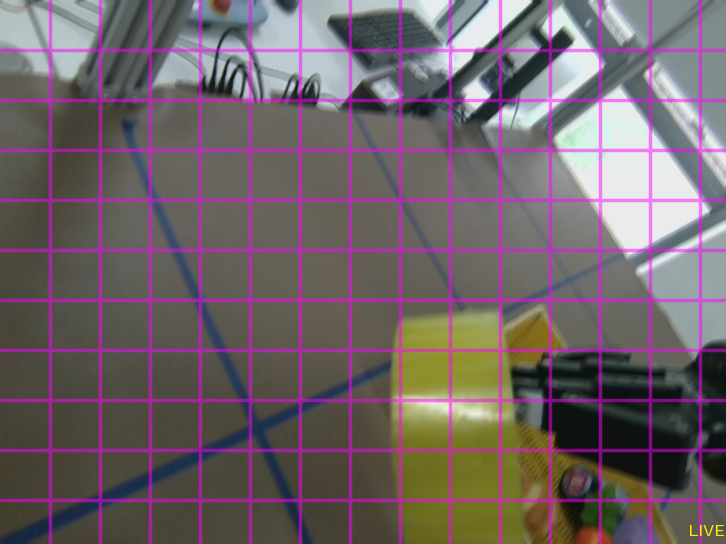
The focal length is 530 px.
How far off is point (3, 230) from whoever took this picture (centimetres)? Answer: 42.7
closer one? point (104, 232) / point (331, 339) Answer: point (104, 232)
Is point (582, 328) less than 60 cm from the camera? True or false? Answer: False.
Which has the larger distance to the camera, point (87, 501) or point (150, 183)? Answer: point (150, 183)
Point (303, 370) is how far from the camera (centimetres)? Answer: 54.7
